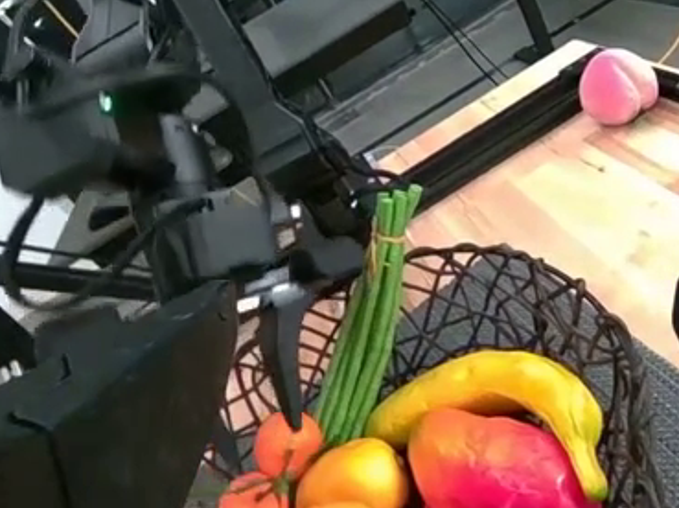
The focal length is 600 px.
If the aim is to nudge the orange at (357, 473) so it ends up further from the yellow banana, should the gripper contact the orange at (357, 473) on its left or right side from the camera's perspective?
right

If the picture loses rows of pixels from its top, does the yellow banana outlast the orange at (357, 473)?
no

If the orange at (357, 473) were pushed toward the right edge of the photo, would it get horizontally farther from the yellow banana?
no

